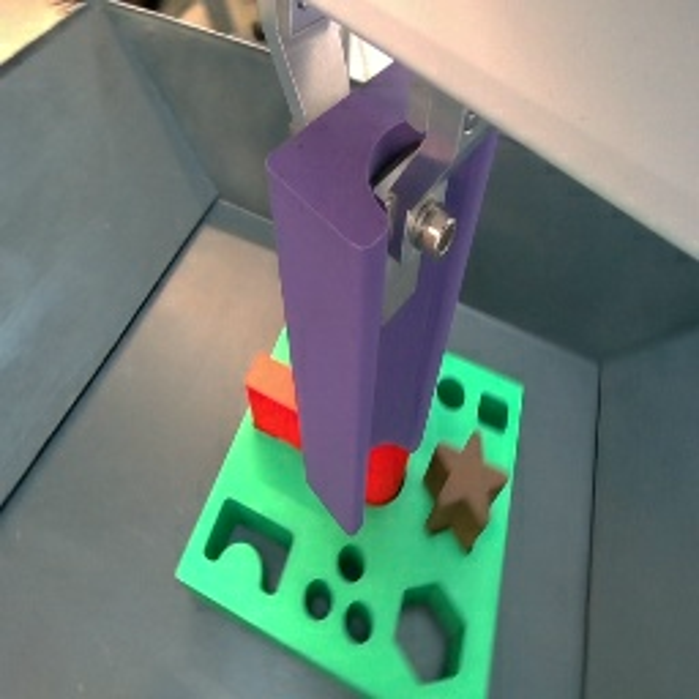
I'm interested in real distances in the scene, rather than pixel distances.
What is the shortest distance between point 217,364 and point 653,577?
0.42m

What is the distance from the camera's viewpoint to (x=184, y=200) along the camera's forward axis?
53.7 centimetres

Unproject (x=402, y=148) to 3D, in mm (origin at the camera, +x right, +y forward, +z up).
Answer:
(18, 126, 45)

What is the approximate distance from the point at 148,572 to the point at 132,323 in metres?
0.21

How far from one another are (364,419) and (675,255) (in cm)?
39.0

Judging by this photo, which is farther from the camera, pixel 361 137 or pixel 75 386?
pixel 75 386

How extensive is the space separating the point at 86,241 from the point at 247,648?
0.35m

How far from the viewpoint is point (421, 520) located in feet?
1.12

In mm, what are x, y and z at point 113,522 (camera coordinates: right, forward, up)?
(-205, 381, -117)

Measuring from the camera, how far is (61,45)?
0.46 meters

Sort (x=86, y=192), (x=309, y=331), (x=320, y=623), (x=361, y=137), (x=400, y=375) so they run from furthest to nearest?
(x=86, y=192) > (x=320, y=623) > (x=400, y=375) > (x=309, y=331) > (x=361, y=137)

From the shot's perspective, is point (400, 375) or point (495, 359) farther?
point (495, 359)

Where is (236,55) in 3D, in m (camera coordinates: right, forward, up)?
(-0.116, 0.464, 0.242)

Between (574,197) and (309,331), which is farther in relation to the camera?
(574,197)

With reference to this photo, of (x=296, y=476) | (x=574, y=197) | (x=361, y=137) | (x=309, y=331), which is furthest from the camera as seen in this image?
(x=574, y=197)

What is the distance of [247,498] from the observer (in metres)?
0.34

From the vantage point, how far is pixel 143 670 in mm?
333

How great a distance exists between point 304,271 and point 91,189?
0.44 m

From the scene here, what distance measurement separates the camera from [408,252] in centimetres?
12.8

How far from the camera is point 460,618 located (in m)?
0.32

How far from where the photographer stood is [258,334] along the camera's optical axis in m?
0.47

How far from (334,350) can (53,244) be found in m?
0.42

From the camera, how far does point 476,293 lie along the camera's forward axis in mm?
492
